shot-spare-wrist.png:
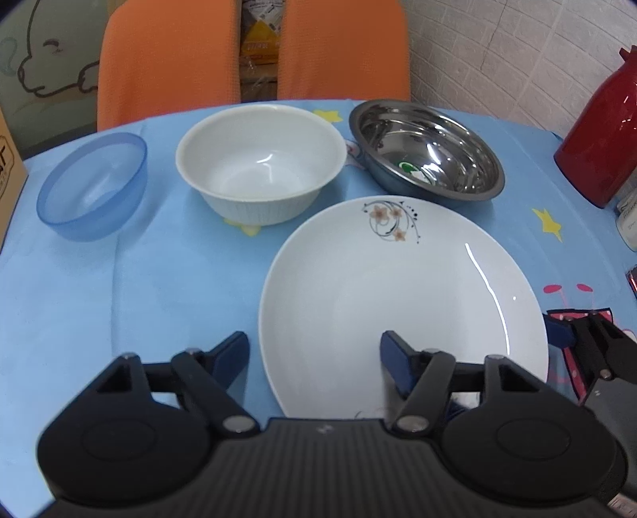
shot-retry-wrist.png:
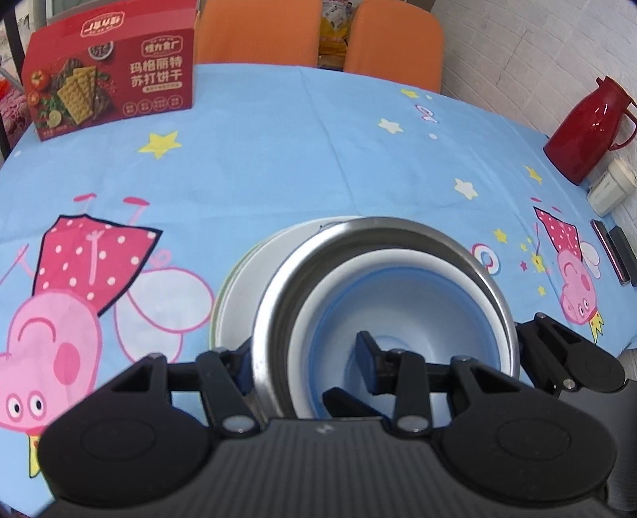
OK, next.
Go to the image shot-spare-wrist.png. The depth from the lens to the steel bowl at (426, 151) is 26.3 cm.
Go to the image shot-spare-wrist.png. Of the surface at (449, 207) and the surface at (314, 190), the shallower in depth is the surface at (314, 190).
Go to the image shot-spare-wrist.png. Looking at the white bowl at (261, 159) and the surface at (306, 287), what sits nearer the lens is the surface at (306, 287).
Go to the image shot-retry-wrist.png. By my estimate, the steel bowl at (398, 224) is 15.2 cm from the camera.
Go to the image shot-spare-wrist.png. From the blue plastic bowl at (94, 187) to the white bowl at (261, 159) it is 16.2 cm.
